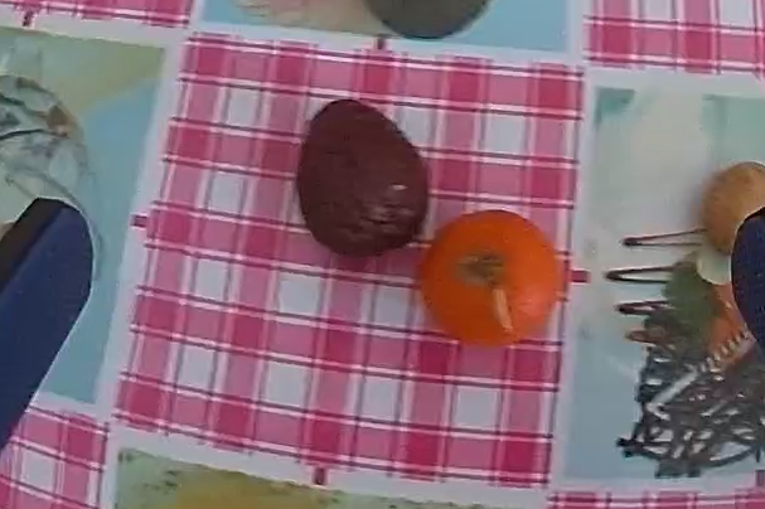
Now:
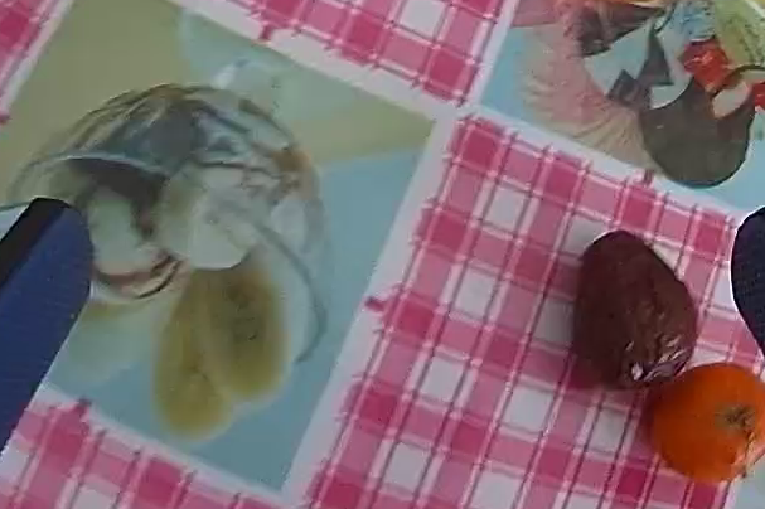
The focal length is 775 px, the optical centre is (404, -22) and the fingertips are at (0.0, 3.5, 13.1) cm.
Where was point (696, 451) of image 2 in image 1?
[443, 311]
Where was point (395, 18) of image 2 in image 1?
out of view
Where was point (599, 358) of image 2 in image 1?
[318, 227]
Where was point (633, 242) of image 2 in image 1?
[348, 107]
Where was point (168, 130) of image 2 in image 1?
out of view
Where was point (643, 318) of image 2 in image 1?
[336, 175]
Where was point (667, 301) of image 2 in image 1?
[365, 153]
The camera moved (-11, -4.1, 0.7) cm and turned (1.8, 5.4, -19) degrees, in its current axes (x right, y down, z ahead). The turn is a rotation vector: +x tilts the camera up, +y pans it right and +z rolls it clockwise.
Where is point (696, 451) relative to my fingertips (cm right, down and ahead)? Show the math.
Same point in image 1: (443, 311)
Lens distortion: too large to triangulate
Estimated depth ≈ 16.5 cm
Right of the camera ≈ 7.6 cm
Down from the camera ≈ 12.4 cm
Offset = (right, down, depth) - fingertips = (7.6, 12.4, 16.5) - (0.0, 3.5, 13.1) = (7.6, 8.9, 3.4) cm
If I closed now, would that point be between the fingertips? no
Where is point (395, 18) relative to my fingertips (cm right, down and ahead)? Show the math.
Same point in image 1: out of view, so can't triangulate
Estimated depth ≈ 23.1 cm
Right of the camera = (x - centre x) · depth / focal length = (395 - 404) · 23.1 / 775 = -0.3 cm
Down from the camera = (y - centre y) · depth / focal length = (18 - (-22)) · 23.1 / 775 = 1.2 cm
Offset = (right, down, depth) - fingertips = (-0.3, 1.2, 23.1) - (0.0, 3.5, 13.1) = (-0.3, -2.3, 10.0) cm
If I closed now, would that point be between the fingertips? no
